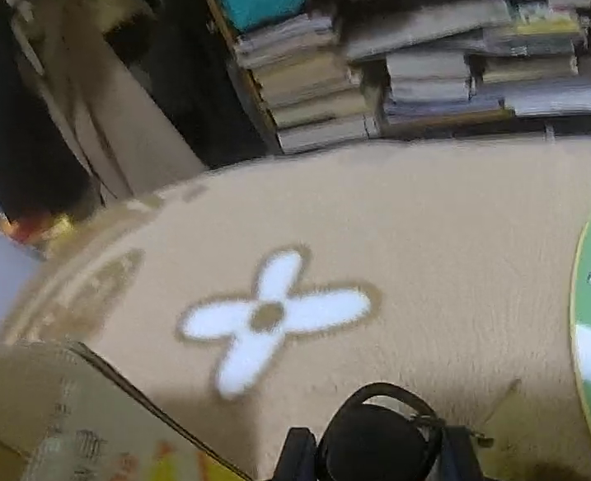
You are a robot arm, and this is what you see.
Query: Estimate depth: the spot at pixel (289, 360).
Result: About 22.7 centimeters
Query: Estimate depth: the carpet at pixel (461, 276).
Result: About 22.5 centimeters
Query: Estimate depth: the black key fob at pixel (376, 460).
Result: About 10.9 centimeters
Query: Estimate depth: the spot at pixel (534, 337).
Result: About 18.6 centimeters
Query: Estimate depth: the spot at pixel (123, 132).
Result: About 96.5 centimeters
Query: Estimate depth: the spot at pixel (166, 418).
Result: About 14.7 centimeters
